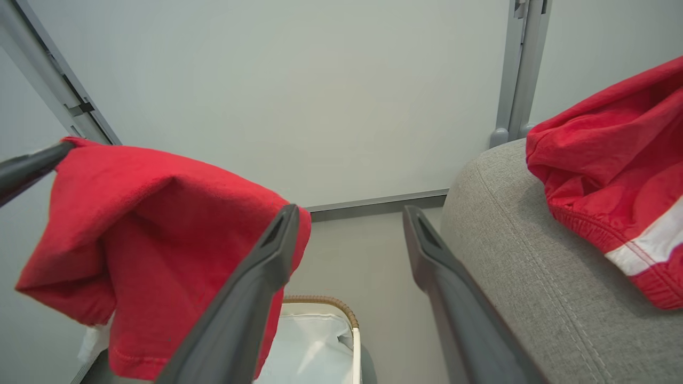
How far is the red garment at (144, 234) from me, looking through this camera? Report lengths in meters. 0.172 m.
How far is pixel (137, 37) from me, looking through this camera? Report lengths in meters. 0.518 m.
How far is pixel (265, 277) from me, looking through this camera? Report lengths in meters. 0.079 m.
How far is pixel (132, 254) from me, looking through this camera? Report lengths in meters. 0.167 m.
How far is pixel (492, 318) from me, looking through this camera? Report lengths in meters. 0.061 m.
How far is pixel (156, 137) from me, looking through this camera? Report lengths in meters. 0.659 m.
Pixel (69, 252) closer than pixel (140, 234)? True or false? True.
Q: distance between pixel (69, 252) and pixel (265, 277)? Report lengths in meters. 0.137 m.
